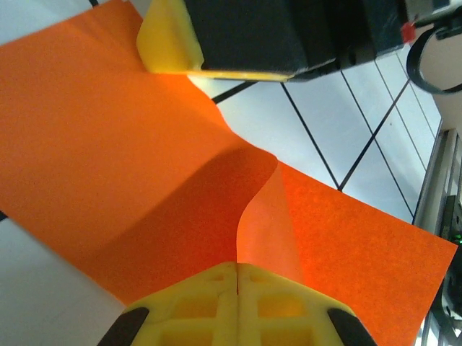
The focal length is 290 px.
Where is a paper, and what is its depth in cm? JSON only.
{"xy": [127, 173], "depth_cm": 11.5}
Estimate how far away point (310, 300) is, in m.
0.07
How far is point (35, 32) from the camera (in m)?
0.10
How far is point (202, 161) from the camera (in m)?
0.14
